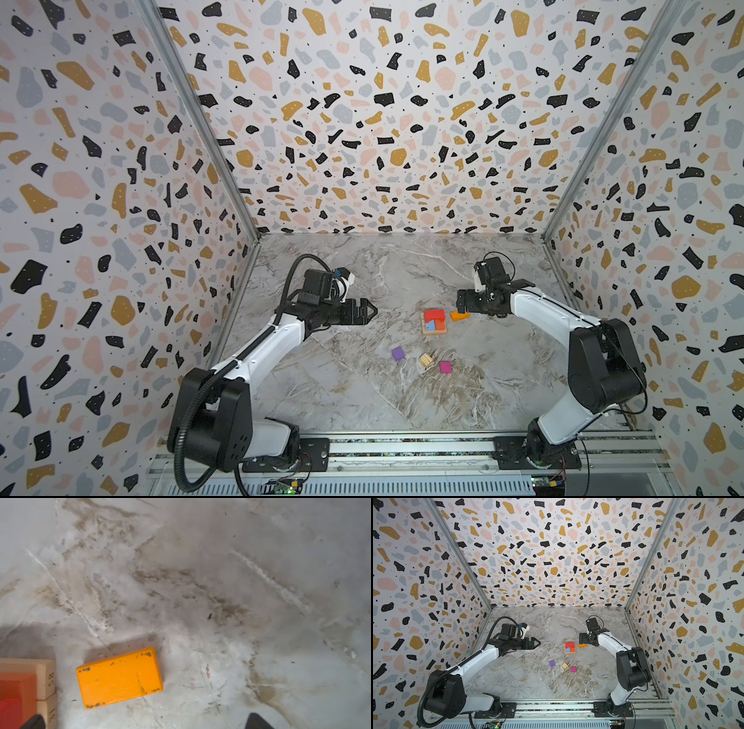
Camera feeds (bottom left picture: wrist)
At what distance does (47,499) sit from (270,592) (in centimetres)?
18.6

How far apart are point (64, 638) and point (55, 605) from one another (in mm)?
25

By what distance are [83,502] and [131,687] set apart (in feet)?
0.451

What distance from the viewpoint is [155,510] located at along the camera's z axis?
0.524 feet

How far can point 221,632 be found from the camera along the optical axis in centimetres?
16.6

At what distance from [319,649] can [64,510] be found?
213mm

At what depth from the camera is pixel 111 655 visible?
0.160 metres

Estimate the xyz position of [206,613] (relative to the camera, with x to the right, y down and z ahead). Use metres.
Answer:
(0.014, 0.000, 0.165)

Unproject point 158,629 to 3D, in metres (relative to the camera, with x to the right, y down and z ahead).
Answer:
(-0.021, 0.011, 0.163)

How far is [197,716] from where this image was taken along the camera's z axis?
166mm

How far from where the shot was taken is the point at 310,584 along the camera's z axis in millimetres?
171

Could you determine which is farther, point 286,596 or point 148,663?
point 286,596

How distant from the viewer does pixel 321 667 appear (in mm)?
173

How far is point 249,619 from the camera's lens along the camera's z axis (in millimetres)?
168

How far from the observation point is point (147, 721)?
0.537 ft

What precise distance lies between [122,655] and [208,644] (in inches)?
2.50

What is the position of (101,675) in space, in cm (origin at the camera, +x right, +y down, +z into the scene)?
(-6.0, 4.1, 14.6)

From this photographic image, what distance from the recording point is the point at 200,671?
16.6cm

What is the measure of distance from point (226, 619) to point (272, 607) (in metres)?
0.033
